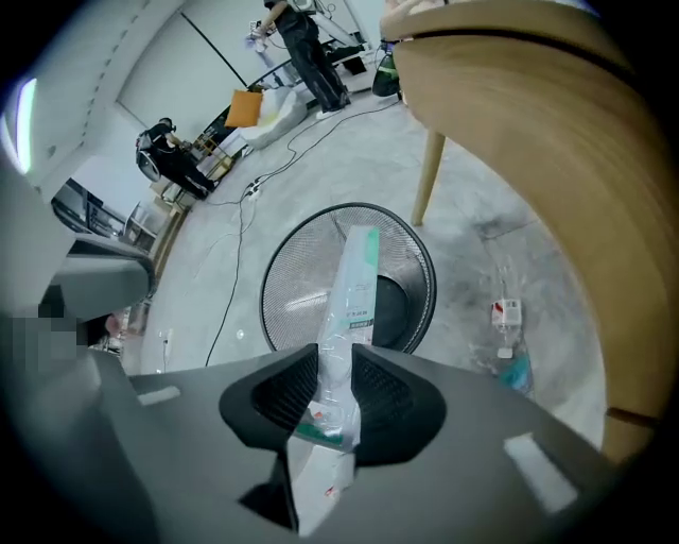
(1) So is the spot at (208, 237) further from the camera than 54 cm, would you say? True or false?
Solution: True
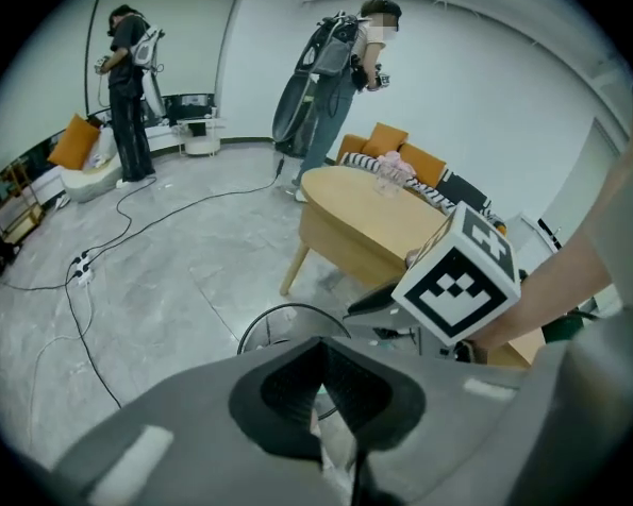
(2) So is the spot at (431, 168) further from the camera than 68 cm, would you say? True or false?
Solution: True
